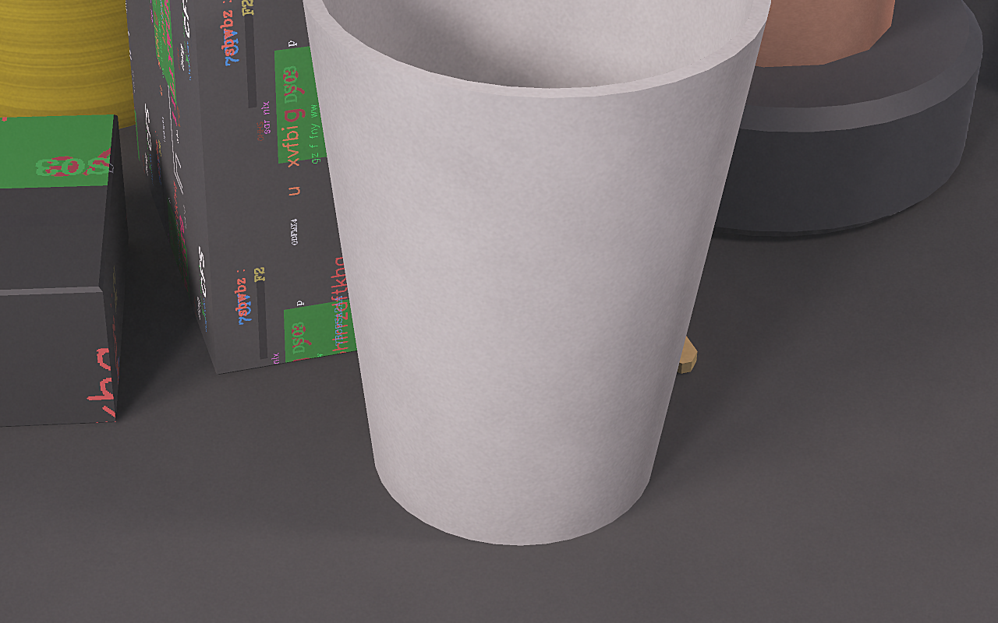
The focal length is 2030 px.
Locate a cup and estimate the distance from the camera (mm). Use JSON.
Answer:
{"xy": [525, 237], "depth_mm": 337}

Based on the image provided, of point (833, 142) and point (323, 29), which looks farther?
point (833, 142)

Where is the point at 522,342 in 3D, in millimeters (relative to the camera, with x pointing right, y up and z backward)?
(4, -5, -353)

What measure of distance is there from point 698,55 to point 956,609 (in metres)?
0.114

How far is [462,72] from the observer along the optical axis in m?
0.396

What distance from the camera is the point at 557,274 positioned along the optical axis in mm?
343

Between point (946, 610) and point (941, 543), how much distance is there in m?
0.019

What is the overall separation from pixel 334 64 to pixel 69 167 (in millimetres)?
115

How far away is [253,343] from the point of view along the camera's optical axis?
0.427 meters

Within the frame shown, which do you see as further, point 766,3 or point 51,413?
point 51,413

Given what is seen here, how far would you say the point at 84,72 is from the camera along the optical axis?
49.7cm

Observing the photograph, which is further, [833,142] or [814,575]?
[833,142]

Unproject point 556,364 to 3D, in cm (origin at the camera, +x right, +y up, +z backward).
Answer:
(1.0, -0.9, -35.8)

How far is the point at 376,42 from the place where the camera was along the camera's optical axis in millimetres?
380

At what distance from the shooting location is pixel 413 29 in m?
0.386

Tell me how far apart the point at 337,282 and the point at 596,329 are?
0.287 ft

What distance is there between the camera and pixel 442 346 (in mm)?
359

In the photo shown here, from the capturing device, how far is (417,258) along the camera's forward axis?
34.8 cm
